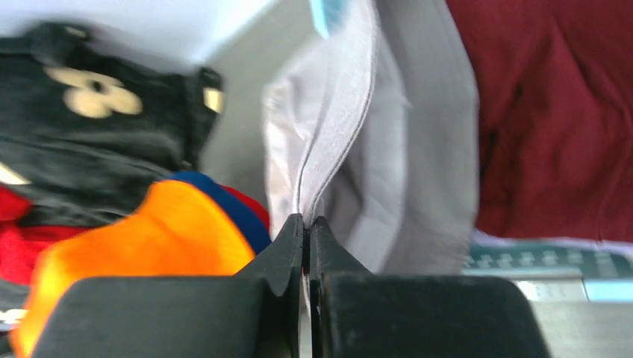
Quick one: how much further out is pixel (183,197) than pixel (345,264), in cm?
22.5 cm
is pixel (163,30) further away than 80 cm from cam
nope
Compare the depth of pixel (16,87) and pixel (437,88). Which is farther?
pixel (16,87)
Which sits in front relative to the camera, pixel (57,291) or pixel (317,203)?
pixel (317,203)
